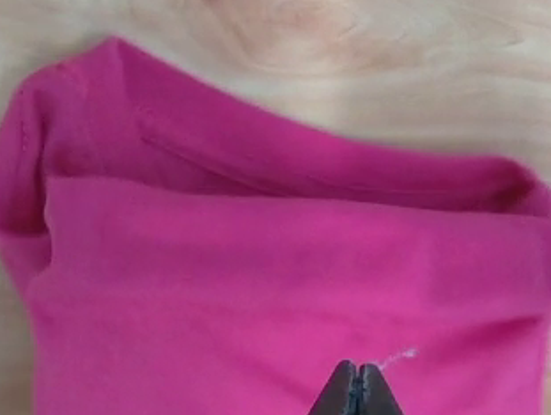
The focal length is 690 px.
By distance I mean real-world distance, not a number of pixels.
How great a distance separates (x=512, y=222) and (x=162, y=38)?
149 mm

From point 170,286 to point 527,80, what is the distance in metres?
0.201

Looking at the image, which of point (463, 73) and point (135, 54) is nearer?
point (135, 54)

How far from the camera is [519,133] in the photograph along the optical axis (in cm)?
32.8

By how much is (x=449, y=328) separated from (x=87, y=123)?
15.8 centimetres

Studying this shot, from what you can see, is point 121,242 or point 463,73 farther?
point 463,73

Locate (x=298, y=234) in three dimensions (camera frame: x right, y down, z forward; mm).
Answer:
(8, 10, 242)

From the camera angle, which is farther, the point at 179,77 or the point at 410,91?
the point at 410,91

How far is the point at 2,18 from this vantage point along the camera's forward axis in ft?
0.782

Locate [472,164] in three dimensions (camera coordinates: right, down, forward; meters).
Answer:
(0.088, -0.019, 0.305)

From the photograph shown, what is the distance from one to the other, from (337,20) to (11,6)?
118 mm

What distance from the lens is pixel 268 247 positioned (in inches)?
9.38

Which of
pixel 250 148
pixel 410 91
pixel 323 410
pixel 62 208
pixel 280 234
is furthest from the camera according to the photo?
pixel 410 91

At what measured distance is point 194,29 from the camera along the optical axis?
262 millimetres

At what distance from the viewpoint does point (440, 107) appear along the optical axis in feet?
1.009

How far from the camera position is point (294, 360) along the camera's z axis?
0.261m

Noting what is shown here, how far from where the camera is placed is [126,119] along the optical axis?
242 mm

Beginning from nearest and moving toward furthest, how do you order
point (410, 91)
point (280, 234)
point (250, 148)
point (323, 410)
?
point (323, 410), point (280, 234), point (250, 148), point (410, 91)

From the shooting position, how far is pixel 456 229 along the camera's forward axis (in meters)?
0.258

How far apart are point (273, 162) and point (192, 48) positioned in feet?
0.165

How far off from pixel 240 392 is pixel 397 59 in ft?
0.499

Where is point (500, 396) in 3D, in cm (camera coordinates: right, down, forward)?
(9.9, 8.3, 29.0)

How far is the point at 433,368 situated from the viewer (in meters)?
0.283
